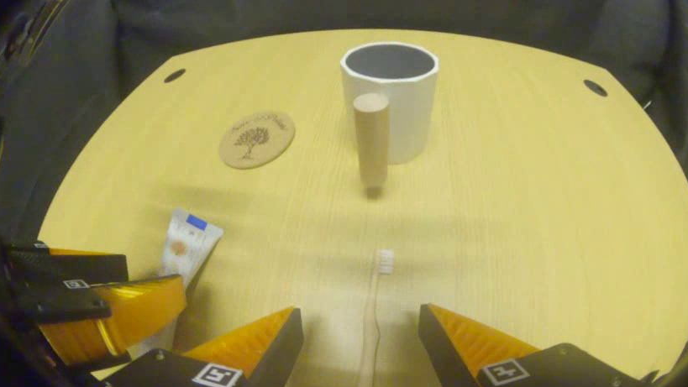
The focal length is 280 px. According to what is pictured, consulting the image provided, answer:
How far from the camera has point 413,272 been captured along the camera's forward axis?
0.606ft

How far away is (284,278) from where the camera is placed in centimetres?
19.4

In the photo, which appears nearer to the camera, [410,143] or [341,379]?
[341,379]

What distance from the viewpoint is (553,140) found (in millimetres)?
232

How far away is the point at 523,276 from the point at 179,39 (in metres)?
0.949

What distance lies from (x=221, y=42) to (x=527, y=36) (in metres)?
0.825

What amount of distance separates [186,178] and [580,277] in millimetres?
406

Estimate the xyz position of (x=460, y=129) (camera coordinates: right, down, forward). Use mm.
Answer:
(121, -76, 255)

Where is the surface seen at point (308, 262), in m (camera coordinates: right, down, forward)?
(-0.028, 0.060, 0.200)

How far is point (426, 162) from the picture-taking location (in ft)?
0.779

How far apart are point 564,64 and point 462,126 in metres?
0.365

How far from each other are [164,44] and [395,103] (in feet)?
2.645

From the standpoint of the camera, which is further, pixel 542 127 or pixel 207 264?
pixel 542 127

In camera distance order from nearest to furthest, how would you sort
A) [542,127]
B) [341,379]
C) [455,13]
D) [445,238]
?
1. [341,379]
2. [445,238]
3. [542,127]
4. [455,13]

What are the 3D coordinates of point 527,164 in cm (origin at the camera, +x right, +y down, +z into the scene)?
(18.2, -3.3, 22.1)

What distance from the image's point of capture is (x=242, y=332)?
10.8cm

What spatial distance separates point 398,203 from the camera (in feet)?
0.717

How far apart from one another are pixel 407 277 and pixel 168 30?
0.897 metres

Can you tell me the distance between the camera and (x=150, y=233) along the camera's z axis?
22.7 cm

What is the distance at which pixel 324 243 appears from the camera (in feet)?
0.679

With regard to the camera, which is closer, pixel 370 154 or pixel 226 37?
pixel 370 154

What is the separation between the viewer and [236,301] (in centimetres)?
18.6

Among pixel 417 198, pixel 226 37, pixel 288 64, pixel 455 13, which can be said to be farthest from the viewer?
pixel 226 37
